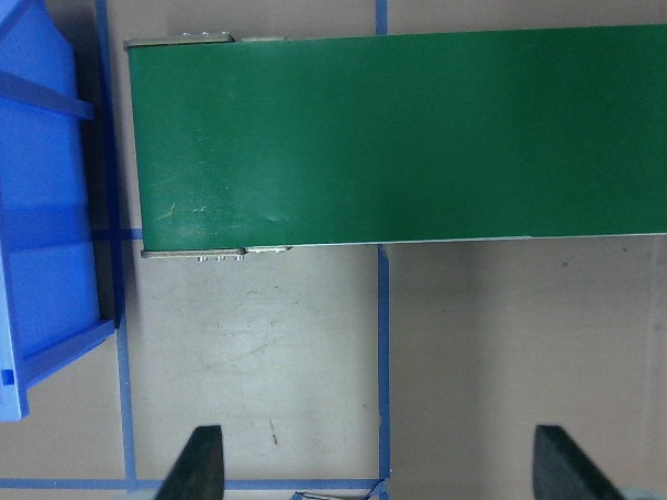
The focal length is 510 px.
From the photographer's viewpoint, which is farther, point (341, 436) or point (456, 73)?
point (341, 436)

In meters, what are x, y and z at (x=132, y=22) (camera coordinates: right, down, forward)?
(-0.171, -0.194, 0.438)

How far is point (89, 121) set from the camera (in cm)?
44.8

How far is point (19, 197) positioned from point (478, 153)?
1.065 ft

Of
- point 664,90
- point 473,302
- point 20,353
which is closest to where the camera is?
point 20,353

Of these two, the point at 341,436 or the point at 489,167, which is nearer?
the point at 489,167

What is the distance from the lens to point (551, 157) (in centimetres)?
37.1

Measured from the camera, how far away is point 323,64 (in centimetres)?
37.1

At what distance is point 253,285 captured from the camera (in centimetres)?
45.8

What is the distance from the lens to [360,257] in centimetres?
45.1

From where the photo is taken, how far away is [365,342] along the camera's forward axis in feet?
1.507

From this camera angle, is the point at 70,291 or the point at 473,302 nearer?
the point at 70,291

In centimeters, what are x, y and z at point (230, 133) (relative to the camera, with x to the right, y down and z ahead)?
(-7.6, -8.6, 37.9)

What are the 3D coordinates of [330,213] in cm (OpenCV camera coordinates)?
(-0.2, -2.7, 38.1)

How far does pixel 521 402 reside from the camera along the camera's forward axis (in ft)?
1.508

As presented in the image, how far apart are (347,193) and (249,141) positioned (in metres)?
0.082

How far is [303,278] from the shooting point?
45.5cm

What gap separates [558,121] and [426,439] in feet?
0.970

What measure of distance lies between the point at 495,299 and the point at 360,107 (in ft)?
0.682

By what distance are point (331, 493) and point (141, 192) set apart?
1.047ft

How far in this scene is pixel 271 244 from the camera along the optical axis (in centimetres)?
38.4

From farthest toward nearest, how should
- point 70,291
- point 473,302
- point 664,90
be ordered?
1. point 473,302
2. point 70,291
3. point 664,90

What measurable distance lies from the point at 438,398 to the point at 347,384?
0.276ft
